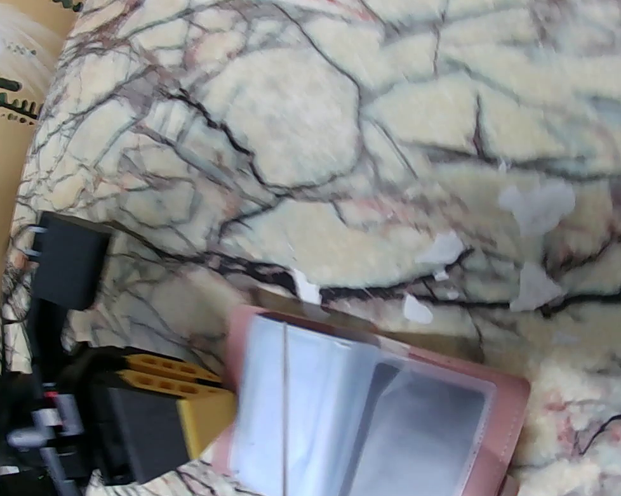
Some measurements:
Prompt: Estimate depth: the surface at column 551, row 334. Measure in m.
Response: 0.155

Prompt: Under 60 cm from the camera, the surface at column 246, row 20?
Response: yes

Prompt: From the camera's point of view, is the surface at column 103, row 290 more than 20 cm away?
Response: yes

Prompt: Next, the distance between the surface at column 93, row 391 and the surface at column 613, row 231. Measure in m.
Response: 0.250

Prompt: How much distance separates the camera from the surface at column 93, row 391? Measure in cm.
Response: 17.9

